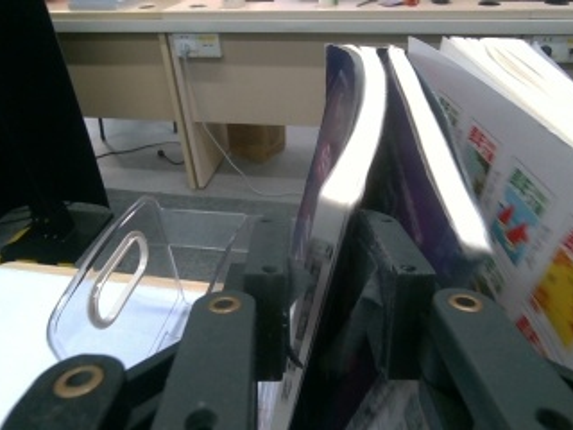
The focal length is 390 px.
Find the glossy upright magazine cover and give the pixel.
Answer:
[339, 169]

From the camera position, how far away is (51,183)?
1.409 meters

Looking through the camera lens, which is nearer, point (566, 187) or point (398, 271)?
point (398, 271)

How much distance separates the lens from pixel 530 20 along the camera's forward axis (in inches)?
45.34

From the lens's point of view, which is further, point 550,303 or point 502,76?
point 502,76

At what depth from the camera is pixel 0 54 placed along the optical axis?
112.0 cm

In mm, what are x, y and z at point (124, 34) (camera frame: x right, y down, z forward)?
(-595, -661, 1424)

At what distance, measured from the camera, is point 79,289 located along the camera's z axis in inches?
9.57

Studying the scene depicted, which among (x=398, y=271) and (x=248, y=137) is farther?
(x=248, y=137)

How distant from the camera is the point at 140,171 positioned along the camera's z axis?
6.352ft

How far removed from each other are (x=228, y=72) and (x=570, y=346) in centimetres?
148.7

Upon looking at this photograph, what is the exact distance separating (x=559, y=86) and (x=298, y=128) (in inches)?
85.78

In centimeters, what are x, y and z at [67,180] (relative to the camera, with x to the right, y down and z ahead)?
(-79.5, -12.7, 140.9)

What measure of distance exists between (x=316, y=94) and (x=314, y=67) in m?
0.098

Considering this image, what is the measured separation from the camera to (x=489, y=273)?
14.6cm

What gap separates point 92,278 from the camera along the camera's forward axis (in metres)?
0.253

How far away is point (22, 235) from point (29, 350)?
1.367 meters

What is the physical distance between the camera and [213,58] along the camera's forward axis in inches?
56.05
